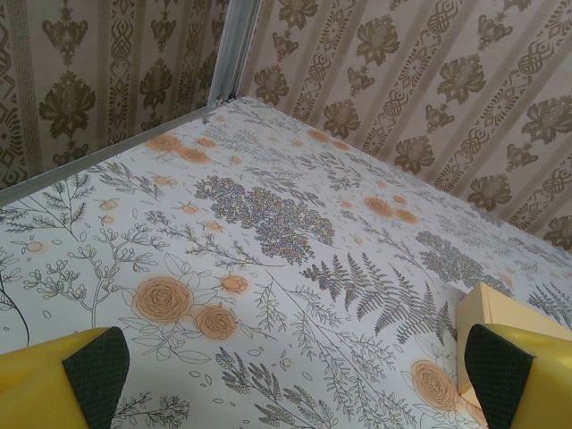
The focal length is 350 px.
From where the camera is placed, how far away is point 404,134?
59.2 cm

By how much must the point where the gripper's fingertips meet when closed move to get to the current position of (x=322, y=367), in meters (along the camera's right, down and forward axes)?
(0.022, 0.074, 0.154)

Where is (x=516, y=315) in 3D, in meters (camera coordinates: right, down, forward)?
(0.201, 0.088, 0.305)

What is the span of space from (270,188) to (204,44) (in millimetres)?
292

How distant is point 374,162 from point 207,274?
38.4cm

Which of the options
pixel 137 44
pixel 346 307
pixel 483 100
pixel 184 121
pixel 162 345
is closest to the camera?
pixel 162 345

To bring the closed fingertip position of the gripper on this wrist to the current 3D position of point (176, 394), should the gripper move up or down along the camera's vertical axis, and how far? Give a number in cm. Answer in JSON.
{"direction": "down", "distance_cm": 7.0}

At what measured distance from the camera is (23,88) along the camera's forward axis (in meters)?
0.308

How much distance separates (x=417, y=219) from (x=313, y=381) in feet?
0.984

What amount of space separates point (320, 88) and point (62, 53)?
1.287ft

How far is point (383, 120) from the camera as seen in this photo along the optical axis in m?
0.592

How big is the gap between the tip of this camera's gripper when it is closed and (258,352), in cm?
16.0

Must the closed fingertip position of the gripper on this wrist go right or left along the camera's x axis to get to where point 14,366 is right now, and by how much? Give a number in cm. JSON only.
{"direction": "left", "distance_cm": 5.8}

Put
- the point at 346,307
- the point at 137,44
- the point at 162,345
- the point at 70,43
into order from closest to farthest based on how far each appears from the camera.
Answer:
the point at 162,345 → the point at 346,307 → the point at 70,43 → the point at 137,44

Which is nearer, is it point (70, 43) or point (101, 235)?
point (101, 235)

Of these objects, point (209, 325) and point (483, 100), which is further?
point (483, 100)

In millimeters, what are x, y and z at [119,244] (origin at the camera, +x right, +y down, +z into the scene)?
(-132, 23, 270)

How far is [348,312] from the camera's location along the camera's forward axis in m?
0.297

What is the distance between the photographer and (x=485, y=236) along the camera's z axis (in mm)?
502

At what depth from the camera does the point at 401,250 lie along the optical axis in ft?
1.305

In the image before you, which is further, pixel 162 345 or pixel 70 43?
pixel 70 43

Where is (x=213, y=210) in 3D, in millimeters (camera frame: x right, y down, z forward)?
(-74, -4, 341)

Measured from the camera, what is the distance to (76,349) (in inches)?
3.01

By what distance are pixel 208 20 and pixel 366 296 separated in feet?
1.505

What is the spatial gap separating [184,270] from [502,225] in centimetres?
50.7

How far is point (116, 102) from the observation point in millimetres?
424

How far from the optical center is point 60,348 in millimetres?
78
